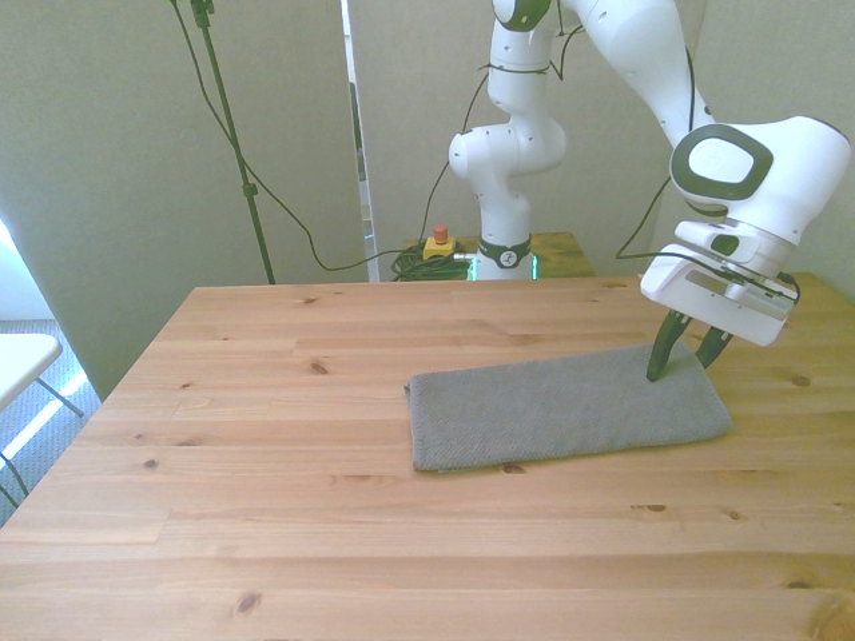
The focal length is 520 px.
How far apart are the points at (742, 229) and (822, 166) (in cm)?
9.7
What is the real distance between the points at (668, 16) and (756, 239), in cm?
30.7
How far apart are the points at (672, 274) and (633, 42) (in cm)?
31.2
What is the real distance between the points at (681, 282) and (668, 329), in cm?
6.7
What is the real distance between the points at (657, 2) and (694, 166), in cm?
21.6
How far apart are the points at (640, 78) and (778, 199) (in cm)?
26.0
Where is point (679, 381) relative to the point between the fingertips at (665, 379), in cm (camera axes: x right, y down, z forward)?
2.3, 0.3, 1.0
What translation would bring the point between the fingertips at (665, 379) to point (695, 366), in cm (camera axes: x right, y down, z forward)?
3.6, -1.9, -0.8
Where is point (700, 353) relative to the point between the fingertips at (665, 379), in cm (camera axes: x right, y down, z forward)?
4.2, -3.6, -0.8
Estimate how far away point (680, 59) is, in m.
0.71
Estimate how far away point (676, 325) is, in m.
0.66
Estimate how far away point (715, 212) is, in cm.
72.7
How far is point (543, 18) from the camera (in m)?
0.79
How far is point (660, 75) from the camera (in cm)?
71.9
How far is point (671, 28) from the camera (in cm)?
66.8
